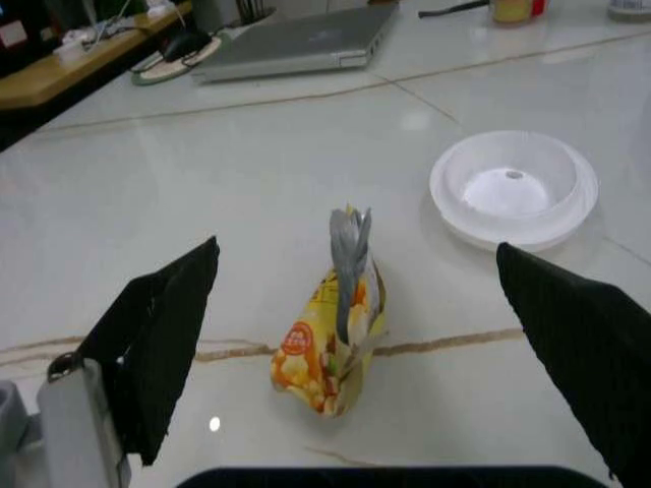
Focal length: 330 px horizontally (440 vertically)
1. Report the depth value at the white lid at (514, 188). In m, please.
0.225 m
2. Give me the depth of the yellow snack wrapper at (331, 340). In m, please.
0.155 m
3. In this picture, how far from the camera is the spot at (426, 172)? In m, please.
0.258 m
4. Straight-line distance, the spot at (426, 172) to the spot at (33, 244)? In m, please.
0.391 m
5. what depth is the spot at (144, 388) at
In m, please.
0.074 m
